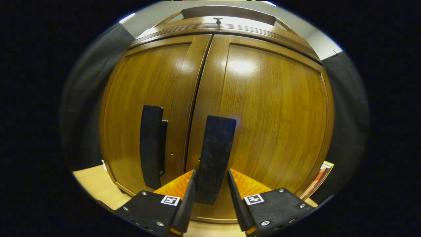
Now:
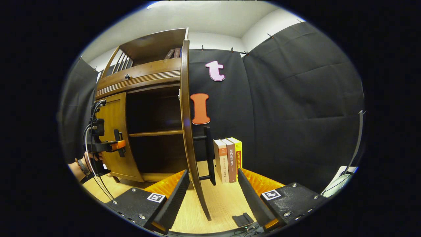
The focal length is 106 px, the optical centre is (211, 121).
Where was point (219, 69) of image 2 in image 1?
hidden
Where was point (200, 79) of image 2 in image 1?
hidden
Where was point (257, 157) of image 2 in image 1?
hidden
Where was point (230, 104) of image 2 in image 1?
hidden
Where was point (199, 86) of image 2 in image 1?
hidden
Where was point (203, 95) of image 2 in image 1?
hidden
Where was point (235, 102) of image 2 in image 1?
hidden
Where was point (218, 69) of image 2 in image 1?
hidden
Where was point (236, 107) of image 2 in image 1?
hidden
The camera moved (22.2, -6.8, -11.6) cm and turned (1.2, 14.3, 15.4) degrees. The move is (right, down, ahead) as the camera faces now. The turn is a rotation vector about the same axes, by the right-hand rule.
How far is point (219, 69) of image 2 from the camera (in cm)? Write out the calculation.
Match in image 1: hidden, so can't triangulate
Depth ≈ 118.3 cm
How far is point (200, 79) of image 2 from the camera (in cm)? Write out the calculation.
Match in image 1: hidden, so can't triangulate
Depth ≈ 110.7 cm
